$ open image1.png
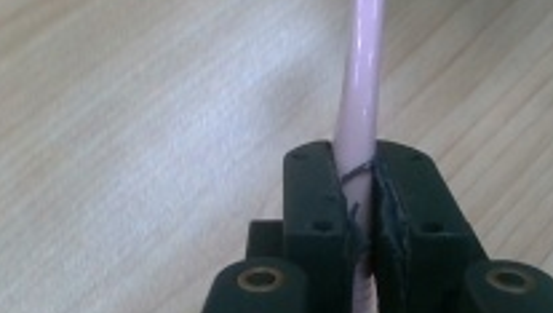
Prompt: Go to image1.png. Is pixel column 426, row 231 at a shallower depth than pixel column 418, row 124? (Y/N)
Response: Y.

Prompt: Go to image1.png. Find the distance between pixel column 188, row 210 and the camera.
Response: 0.176 m.

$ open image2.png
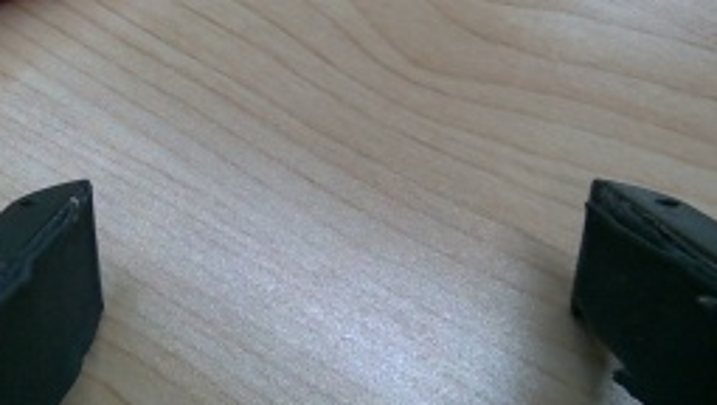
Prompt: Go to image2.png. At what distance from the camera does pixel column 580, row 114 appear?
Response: 0.128 m.

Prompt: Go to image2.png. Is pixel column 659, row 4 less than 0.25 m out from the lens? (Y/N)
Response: Y.

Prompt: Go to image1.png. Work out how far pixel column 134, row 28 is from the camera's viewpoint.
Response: 0.187 m.

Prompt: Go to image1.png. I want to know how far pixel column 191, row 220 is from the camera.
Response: 0.175 m.

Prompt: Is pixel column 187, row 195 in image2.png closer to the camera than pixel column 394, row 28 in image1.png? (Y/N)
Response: Y.

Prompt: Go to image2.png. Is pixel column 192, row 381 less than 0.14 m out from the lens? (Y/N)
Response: Y.

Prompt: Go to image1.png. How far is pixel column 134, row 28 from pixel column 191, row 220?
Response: 0.063 m.

